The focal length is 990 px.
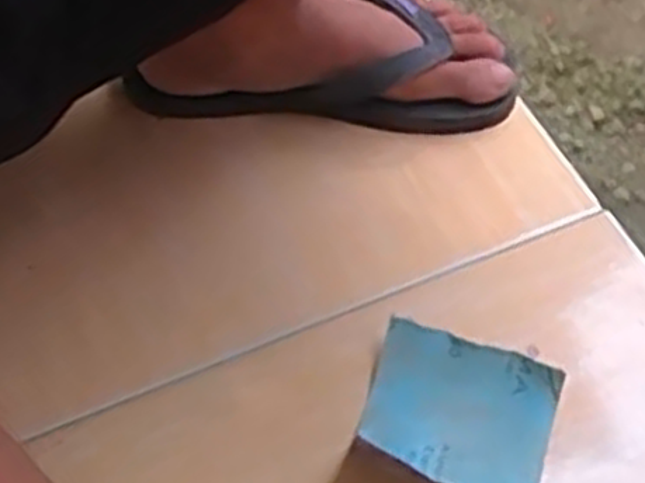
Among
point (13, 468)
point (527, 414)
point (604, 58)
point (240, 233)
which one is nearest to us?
point (13, 468)

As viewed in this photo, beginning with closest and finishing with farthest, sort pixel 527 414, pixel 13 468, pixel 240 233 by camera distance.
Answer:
pixel 13 468, pixel 527 414, pixel 240 233

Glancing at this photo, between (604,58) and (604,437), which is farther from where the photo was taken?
(604,58)

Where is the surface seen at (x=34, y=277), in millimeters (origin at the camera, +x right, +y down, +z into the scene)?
(-176, 22, 601)

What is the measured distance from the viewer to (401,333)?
56.2 centimetres

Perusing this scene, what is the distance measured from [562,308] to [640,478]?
0.356ft

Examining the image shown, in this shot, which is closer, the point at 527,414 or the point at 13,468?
the point at 13,468

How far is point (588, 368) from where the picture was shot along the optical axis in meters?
0.569

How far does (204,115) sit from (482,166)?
189 millimetres

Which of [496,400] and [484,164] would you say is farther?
[484,164]

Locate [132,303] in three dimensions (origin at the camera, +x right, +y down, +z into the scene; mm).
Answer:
(-114, 38, 594)

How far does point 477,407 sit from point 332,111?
231 millimetres

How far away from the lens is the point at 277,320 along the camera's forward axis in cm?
59.0

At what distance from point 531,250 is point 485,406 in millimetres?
116

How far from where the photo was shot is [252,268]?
2.003ft

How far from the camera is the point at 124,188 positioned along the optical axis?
25.08 inches

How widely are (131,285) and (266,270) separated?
3.25 inches

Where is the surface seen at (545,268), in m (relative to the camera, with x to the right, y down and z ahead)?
(0.137, 0.017, 0.606)

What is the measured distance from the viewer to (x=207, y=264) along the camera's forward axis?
0.612m

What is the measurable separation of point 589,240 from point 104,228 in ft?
0.992

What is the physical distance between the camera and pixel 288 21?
594 millimetres

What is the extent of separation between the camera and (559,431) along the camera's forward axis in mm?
546

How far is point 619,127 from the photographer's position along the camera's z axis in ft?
4.214
